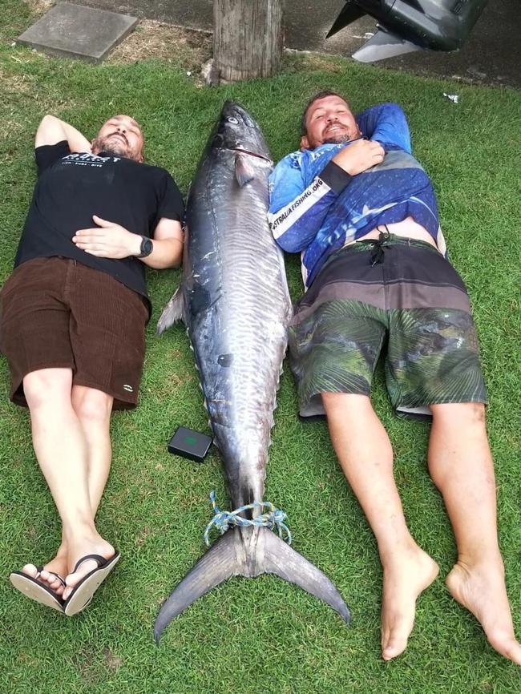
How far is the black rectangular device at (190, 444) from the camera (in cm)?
244.3
